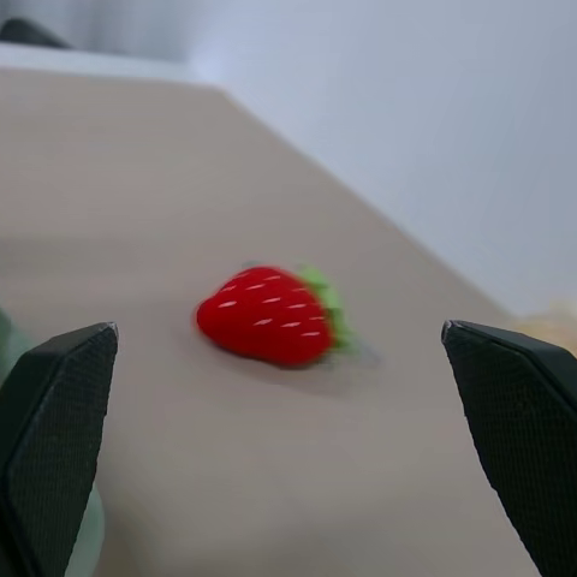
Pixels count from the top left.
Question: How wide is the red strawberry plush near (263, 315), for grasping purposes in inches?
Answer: 3.7 in.

